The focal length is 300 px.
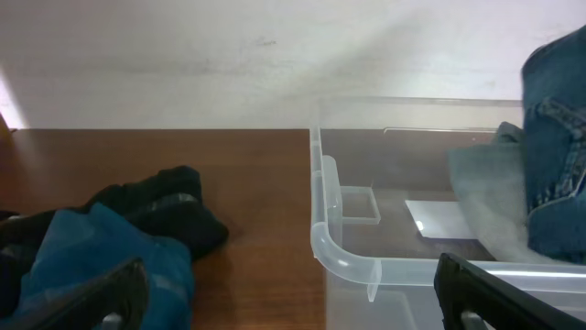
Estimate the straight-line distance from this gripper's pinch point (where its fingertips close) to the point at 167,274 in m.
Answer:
0.180

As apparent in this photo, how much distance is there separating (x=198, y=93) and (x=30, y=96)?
0.335 metres

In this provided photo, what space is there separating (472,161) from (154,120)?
575mm

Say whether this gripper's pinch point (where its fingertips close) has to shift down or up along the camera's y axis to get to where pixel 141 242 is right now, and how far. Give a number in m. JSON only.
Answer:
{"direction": "down", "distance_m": 0.031}

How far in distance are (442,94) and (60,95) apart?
76.7 cm

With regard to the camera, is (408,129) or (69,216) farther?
(408,129)

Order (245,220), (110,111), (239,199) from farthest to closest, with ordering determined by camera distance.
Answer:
1. (110,111)
2. (239,199)
3. (245,220)

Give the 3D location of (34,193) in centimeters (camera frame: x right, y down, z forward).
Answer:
(-37.1, 4.0, 42.0)

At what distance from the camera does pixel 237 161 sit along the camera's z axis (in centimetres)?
50.4

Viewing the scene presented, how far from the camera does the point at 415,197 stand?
16.38 inches

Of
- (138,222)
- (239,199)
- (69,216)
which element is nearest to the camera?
(69,216)

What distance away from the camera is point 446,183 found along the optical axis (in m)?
0.434

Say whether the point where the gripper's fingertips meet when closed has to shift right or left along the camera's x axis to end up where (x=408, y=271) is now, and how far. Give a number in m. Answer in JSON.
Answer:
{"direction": "right", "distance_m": 0.057}

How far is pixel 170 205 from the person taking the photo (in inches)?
13.25

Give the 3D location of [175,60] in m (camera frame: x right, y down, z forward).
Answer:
(-0.225, -0.198, 0.559)

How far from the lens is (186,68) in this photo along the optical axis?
22.27 inches

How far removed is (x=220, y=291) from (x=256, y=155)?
27.6 cm

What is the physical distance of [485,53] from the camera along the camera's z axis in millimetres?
565

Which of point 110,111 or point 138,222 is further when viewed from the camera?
point 110,111

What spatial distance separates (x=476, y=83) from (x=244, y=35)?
0.465 metres

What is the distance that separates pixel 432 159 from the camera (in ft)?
1.388

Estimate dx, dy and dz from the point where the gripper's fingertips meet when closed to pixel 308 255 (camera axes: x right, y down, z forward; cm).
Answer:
(1.6, 6.4, 23.1)

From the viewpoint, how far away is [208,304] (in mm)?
273

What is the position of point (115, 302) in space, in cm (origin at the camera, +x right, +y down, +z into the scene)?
(-4.8, 3.7, 7.9)

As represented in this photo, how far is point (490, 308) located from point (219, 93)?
0.584m

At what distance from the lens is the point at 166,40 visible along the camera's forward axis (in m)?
0.542

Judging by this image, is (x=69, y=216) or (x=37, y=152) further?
(x=37, y=152)
